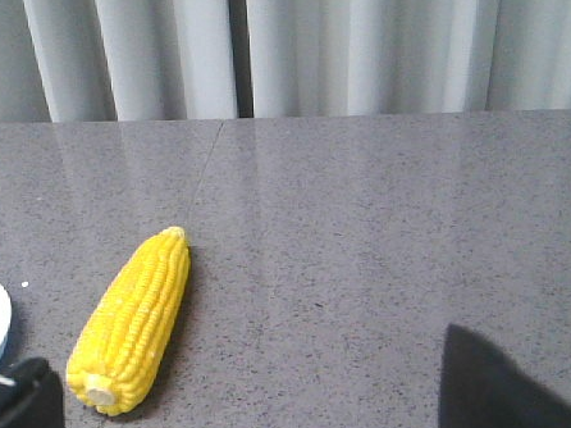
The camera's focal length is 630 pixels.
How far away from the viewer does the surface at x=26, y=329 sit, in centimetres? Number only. 44.1
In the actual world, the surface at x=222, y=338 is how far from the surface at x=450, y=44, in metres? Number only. 0.463
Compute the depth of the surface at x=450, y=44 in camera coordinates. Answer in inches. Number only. 28.5
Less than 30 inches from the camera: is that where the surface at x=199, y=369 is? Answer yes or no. Yes.
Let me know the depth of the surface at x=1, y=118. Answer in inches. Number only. 31.6
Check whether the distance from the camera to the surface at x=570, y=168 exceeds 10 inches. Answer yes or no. Yes.
